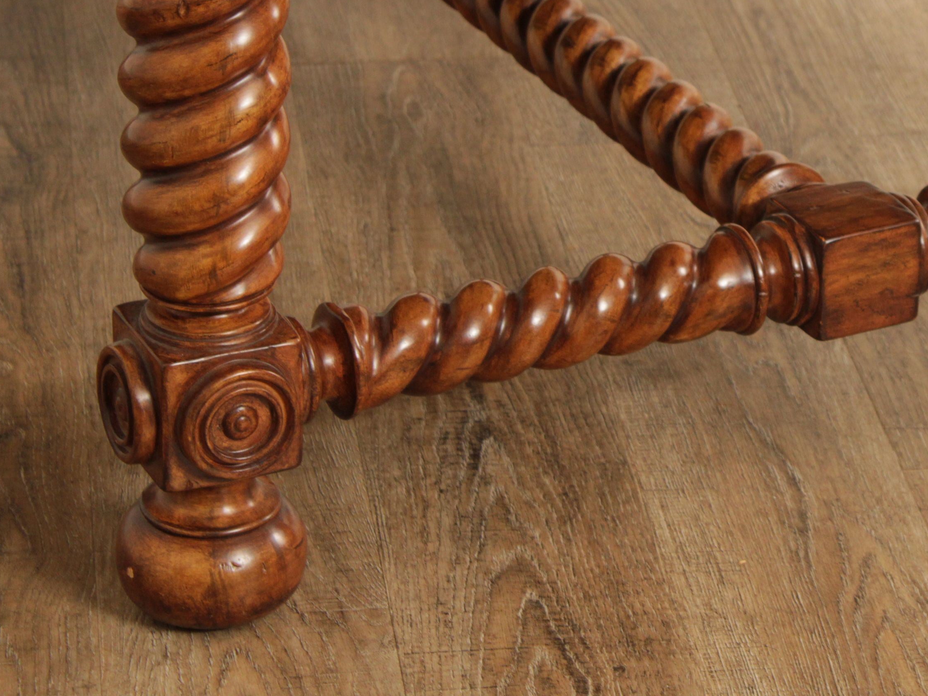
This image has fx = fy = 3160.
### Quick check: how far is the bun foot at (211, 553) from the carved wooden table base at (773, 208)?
About 0.39 m.

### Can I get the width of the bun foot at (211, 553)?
About 0.10 m.

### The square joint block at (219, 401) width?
About 0.11 m.

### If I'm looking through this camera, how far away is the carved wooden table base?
About 1.87 m.

